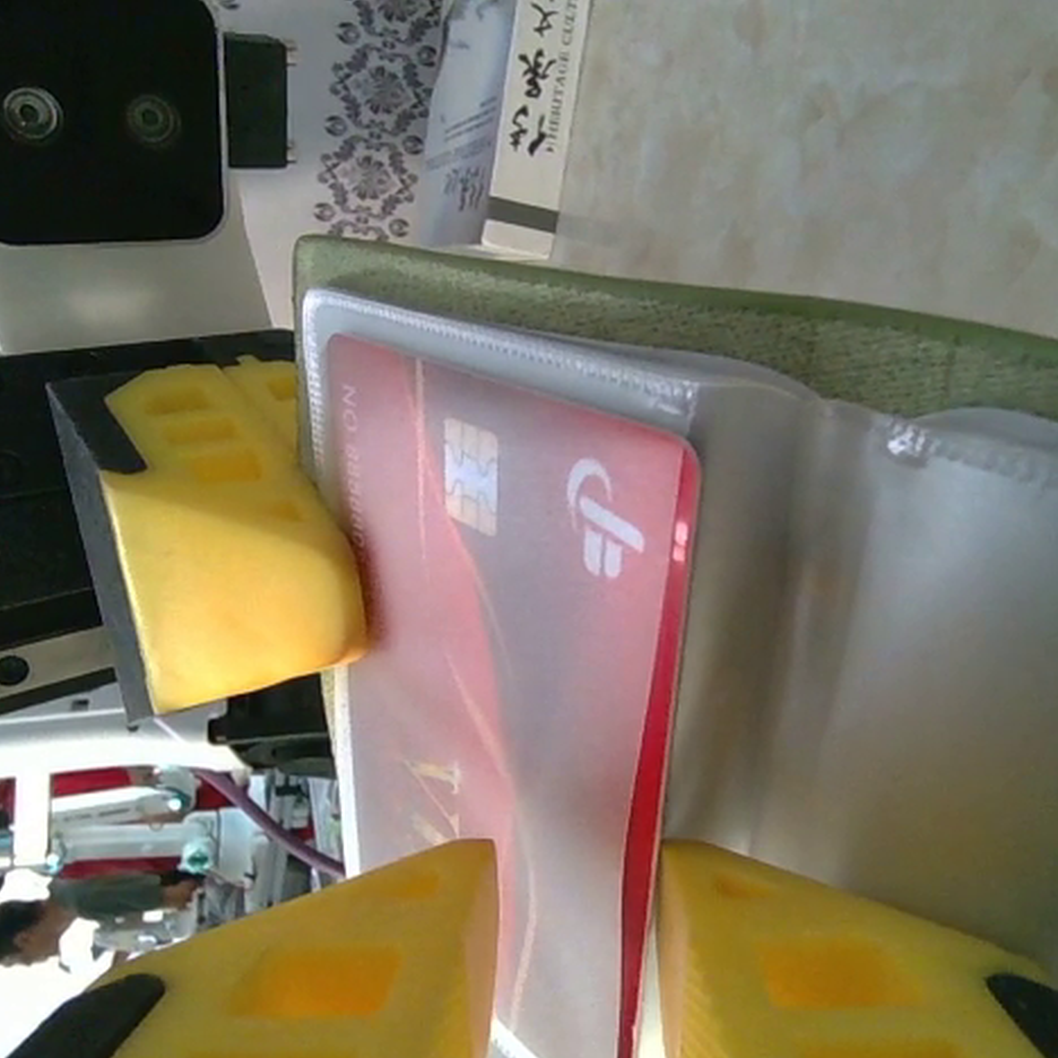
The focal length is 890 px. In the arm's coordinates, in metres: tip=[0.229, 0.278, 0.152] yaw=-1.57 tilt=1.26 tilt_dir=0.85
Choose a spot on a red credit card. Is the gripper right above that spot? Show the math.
Red credit card: at (500, 679)
Spot straight below the gripper: (597, 884)
Gap right in the image ≈ -0.001 m
Gap up in the image ≈ 0.021 m
Image right, in the arm's axes = (cos(yaw), sin(yaw)) = (cos(-1.57), sin(-1.57)) = (0.001, -1.000)
Image up, in the arm's axes = (-sin(yaw), cos(yaw)) = (1.000, 0.001)
Move = gap right × image right + gap up × image up = -0.001 × (0.001, -1.000) + 0.021 × (1.000, 0.001) = (0.021, 0.001) m
New position = tip + move = (0.229, 0.278) + (0.021, 0.001) = (0.250, 0.279) m
Distance to move = √(0.021² + 0.001²) = 0.021 m
Lined up (within 0.02 m)? 0.021 ≥ 0.02, so no
